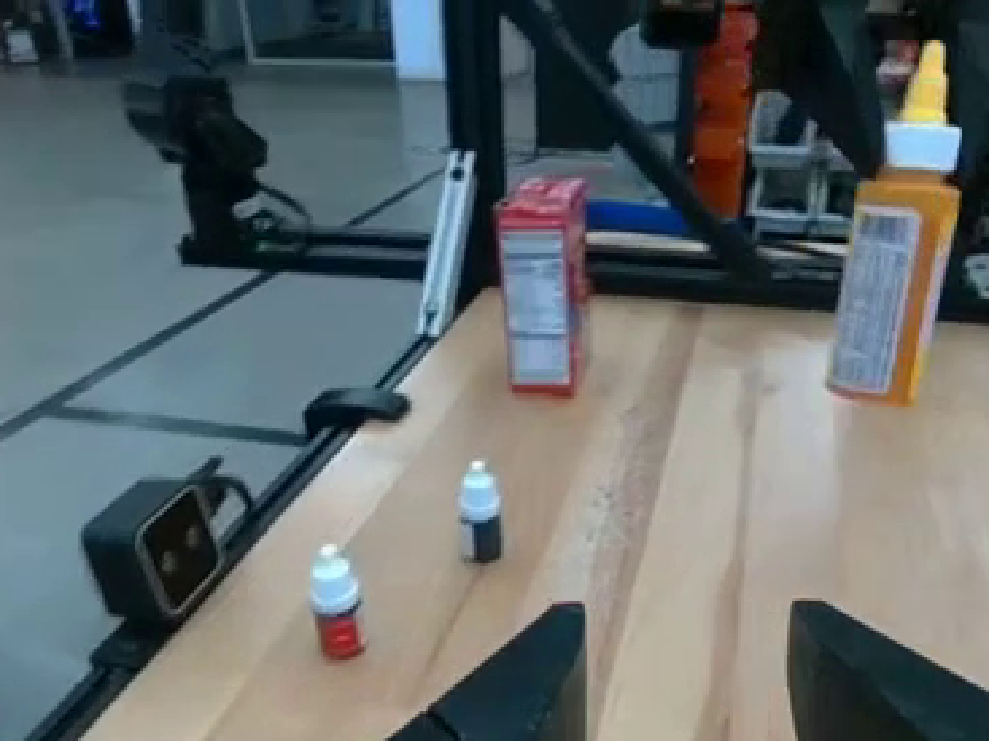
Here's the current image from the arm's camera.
Measuring each object's horizontal distance from the right edge of the image, which is farther, the white cap near (335, 591) or the yellow squeeze bottle near (909, 200)?
the white cap
If some code reports x(the yellow squeeze bottle near (909, 200)) < x(the white cap near (335, 591)) for this photo, which way across the image, left or right, does its x-axis run?
left
